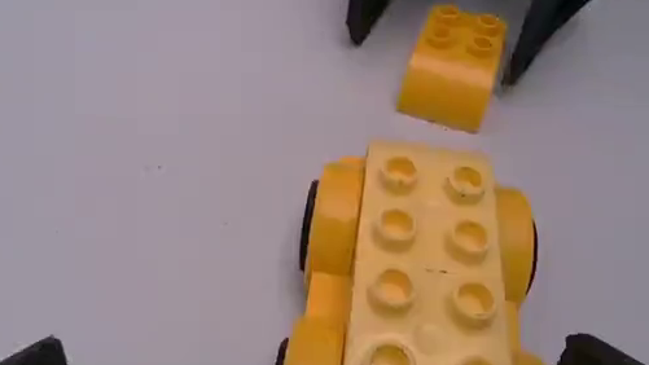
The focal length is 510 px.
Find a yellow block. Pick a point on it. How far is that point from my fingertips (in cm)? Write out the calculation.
Where the fingertips would meet: at (316, 364), depth: about 9.5 cm
Yellow block: at (456, 56), depth: about 19.0 cm
Ahead = object depth - fingertip depth = 19.0 - 9.5 = 9.5 cm
Right of the fingertips: about 5.3 cm
Down from the fingertips: about -8.2 cm
Total distance = sqrt(ahead^2 + right^2 + down^2) = sqrt(9.5^2 + 5.3^2 + (-8.2)^2) = 13.6 cm
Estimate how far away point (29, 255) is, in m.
0.151
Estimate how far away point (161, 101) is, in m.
0.197
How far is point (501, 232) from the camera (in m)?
0.122
